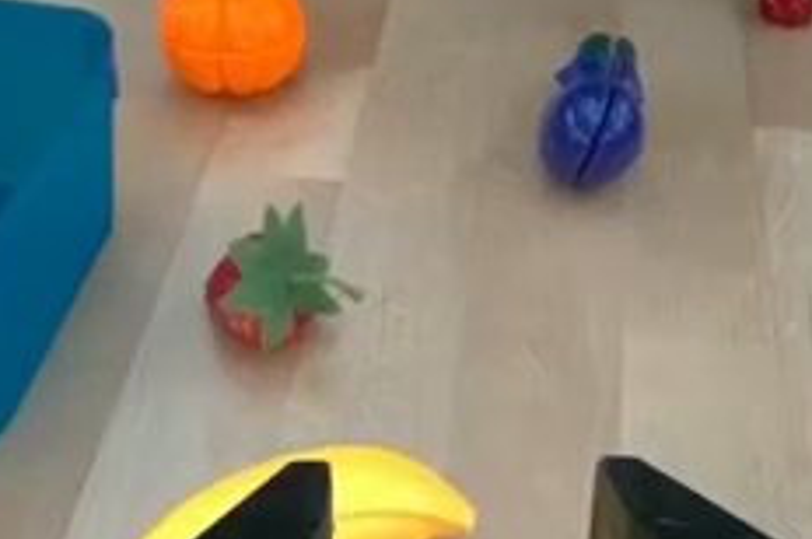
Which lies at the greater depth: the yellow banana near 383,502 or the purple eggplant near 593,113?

the purple eggplant

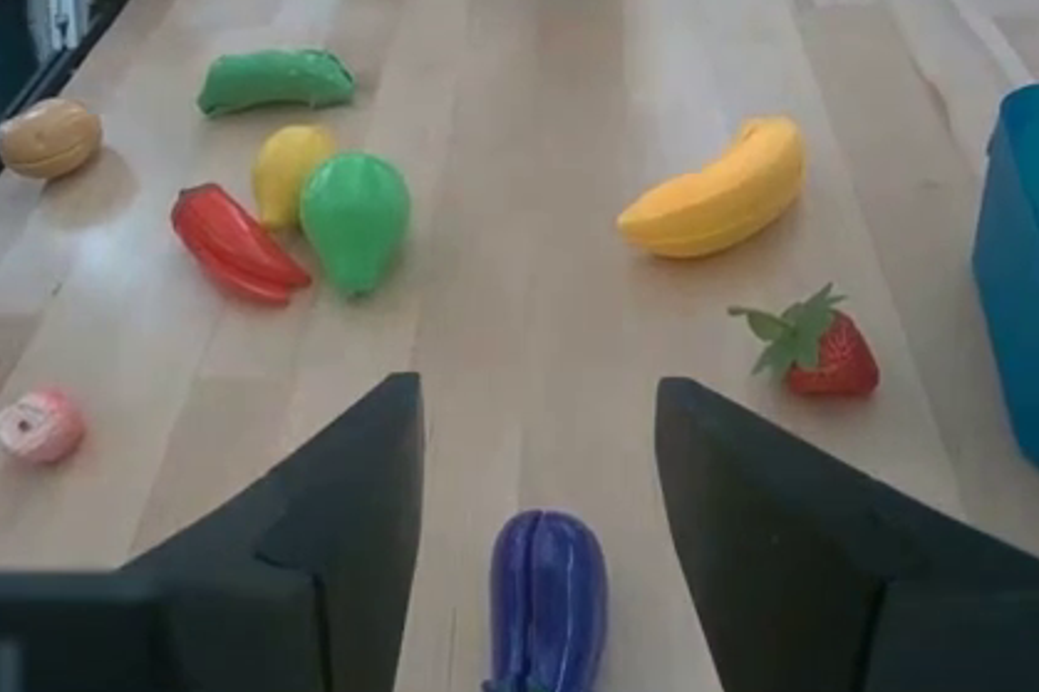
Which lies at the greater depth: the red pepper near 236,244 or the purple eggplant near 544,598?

the red pepper

